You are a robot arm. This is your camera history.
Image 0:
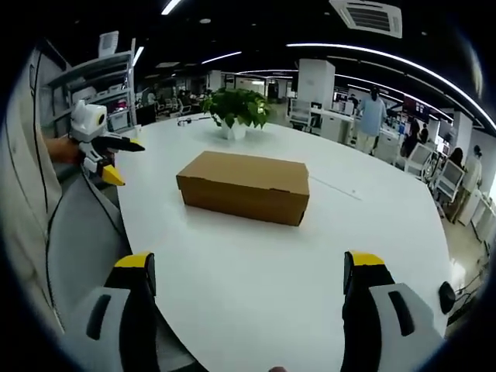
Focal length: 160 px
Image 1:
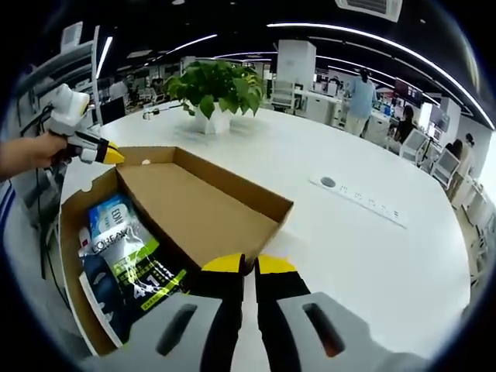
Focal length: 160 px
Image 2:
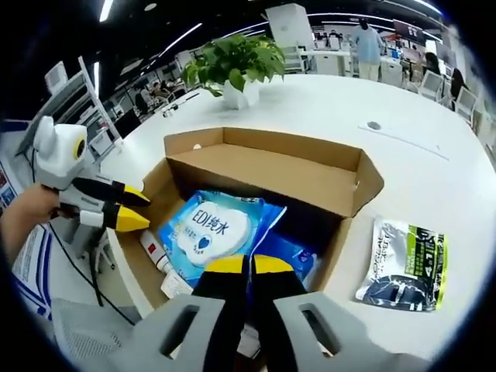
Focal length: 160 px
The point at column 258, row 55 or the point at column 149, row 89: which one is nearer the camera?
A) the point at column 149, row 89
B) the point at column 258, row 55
B) the point at column 258, row 55
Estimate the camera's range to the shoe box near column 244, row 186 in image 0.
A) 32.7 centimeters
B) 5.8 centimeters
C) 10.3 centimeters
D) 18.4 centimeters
A) 32.7 centimeters
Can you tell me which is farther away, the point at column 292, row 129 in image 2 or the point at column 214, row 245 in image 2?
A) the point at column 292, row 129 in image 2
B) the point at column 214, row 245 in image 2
A) the point at column 292, row 129 in image 2
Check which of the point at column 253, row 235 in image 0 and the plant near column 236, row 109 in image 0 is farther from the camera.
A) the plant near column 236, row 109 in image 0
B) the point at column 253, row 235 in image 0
A) the plant near column 236, row 109 in image 0
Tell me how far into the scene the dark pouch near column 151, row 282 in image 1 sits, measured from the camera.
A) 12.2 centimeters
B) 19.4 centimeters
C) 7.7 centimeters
A) 12.2 centimeters
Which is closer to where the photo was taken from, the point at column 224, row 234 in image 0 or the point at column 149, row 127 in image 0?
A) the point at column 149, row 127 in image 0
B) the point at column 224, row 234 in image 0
B) the point at column 224, row 234 in image 0
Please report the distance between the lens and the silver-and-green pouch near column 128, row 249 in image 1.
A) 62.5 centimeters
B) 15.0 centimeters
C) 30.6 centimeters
B) 15.0 centimeters
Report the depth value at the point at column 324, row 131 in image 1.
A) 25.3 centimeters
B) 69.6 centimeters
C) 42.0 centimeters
B) 69.6 centimeters
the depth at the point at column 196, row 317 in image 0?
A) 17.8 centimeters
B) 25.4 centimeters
A) 17.8 centimeters
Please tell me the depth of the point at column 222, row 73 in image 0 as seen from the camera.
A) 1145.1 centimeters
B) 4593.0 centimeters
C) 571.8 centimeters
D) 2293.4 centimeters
C) 571.8 centimeters
